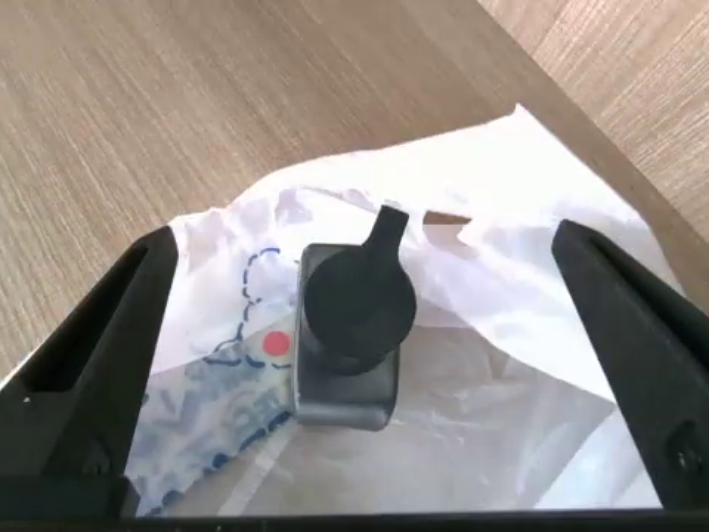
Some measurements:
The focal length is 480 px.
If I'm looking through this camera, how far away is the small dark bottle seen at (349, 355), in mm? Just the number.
132
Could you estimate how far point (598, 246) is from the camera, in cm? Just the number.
11.4
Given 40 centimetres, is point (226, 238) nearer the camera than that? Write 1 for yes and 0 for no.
1
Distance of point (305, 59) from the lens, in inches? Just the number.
12.8
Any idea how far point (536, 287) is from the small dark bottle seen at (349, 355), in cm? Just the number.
7.3
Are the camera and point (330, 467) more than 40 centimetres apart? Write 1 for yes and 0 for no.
0
